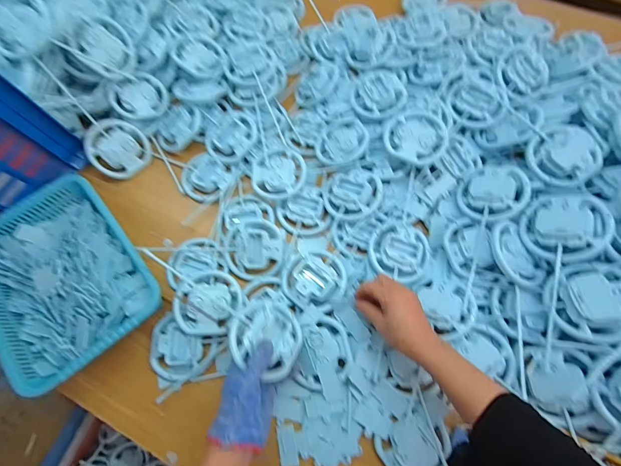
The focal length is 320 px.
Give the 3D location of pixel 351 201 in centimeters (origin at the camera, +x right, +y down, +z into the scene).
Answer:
(7.0, -5.4, 54.2)

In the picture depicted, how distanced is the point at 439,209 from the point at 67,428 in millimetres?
1016

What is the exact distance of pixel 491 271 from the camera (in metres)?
0.506

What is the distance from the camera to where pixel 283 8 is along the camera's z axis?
0.776m

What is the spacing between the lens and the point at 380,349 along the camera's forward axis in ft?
1.595

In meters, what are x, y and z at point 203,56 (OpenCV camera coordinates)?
(-0.227, -0.373, 0.672)

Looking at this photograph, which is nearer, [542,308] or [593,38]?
[542,308]

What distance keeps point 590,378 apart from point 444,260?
0.233m

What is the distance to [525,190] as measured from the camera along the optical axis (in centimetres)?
50.6

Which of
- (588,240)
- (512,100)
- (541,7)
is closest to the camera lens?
(588,240)

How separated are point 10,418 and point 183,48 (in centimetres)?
111.3

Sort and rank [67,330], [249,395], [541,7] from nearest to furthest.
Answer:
[249,395]
[67,330]
[541,7]

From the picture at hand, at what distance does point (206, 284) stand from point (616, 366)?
1.923ft

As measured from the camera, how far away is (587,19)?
31.97 inches

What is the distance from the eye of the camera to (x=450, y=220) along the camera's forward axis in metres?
0.549

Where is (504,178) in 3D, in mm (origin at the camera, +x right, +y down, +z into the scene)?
(315, -88, 515)

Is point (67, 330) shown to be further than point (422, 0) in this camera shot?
No

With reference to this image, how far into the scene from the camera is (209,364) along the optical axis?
496 millimetres

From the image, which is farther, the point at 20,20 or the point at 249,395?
the point at 20,20

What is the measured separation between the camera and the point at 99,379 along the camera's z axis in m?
0.503

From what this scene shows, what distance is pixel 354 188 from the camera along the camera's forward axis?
1.791 ft

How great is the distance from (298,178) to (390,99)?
23.1 cm

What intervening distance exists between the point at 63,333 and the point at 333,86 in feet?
2.096
